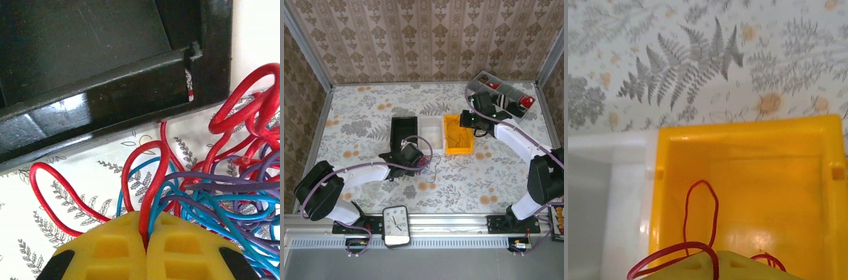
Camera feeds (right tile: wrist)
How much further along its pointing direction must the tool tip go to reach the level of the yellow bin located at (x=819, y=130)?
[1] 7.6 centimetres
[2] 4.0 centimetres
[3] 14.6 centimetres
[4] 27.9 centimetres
1
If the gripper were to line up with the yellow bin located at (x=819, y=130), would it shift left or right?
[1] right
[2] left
1
